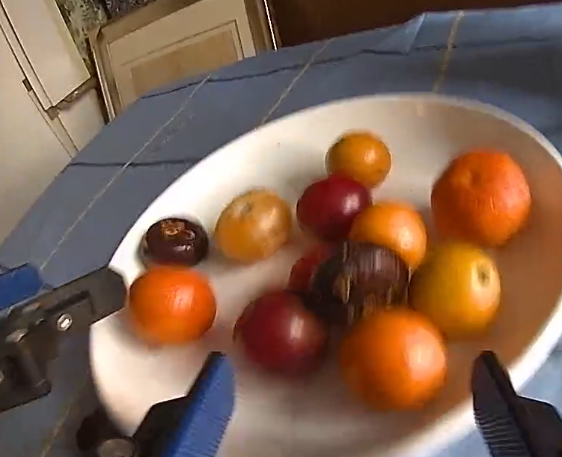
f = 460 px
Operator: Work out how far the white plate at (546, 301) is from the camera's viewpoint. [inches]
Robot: 5.7
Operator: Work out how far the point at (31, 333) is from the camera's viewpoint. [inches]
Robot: 5.3
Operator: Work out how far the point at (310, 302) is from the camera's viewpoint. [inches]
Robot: 7.0
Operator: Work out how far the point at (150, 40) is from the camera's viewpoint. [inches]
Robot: 48.4
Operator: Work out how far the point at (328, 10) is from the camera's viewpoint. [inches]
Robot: 41.0
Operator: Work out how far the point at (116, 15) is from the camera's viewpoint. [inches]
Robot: 54.2
